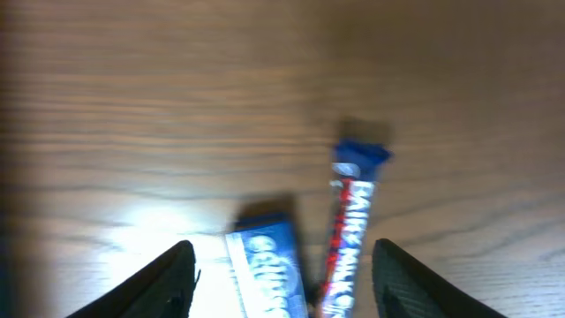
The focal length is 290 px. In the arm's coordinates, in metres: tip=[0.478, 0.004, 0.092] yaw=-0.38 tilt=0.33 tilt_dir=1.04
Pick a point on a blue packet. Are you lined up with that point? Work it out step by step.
Blue packet: at (261, 244)
Going straight down, the gripper lands at: (272, 194)
Error right in the picture: about -0.008 m
Error up in the picture: about -0.027 m
Picture right, in the arm's axes = (cos(yaw), sin(yaw)) = (cos(-0.38), sin(-0.38)) = (0.929, -0.371)
Picture up, in the arm's axes = (-sin(yaw), cos(yaw)) = (0.371, 0.929)
Move = error right * picture right + error up * picture up = -0.008 * (0.929, -0.371) + (-0.027) * (0.371, 0.929) = (-0.017, -0.022) m
Target = tip + move = (0.478, 0.004) + (-0.017, -0.022) = (0.461, -0.018) m
Length of the move = sqrt((-0.017)^2 + (-0.022)^2) = 0.028 m
Lined up (within 0.02 m)? 0.028 >= 0.02, so no
